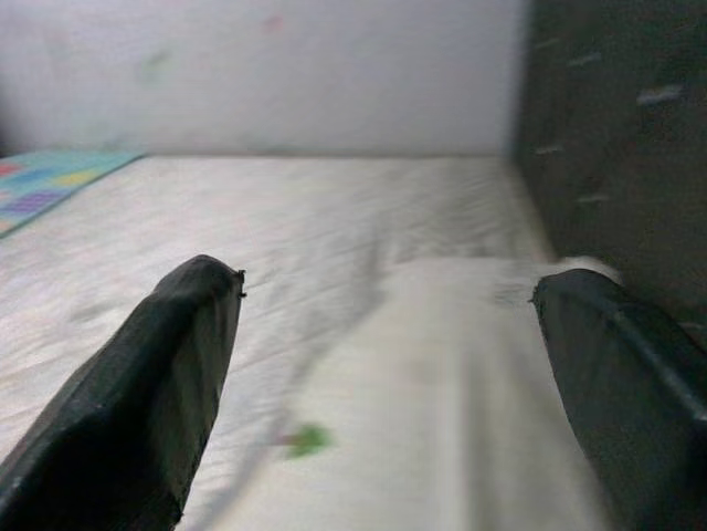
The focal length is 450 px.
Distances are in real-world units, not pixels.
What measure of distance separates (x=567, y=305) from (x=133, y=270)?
3.099 feet

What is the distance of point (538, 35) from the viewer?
0.988 meters

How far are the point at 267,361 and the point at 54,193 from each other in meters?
1.010

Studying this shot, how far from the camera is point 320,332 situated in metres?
0.714

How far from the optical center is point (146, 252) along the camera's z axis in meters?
0.957

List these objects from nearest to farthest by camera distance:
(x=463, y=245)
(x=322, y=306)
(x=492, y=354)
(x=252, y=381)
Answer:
(x=492, y=354) → (x=252, y=381) → (x=322, y=306) → (x=463, y=245)

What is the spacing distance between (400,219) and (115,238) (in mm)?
646

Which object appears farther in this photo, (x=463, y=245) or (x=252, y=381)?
(x=463, y=245)

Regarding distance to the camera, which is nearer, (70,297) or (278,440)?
(278,440)

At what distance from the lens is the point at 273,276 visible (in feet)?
2.806

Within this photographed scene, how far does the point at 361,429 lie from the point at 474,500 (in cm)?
9.6

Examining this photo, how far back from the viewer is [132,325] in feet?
0.224

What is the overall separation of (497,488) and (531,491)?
0.023m

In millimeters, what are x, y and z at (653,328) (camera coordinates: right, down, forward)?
(46, 10, 70)

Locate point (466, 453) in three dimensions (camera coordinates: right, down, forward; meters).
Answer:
(0.086, 0.148, 0.350)

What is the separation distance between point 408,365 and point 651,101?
387mm

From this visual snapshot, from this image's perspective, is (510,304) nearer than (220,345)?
No

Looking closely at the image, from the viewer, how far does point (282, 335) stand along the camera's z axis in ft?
2.334

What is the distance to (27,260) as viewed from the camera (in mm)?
967

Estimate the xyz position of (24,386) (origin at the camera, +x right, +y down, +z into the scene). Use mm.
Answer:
(-478, 180, 653)

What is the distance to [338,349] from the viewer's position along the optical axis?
44.4cm

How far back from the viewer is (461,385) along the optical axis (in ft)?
1.305

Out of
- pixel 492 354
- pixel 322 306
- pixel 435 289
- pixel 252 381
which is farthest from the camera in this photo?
pixel 322 306
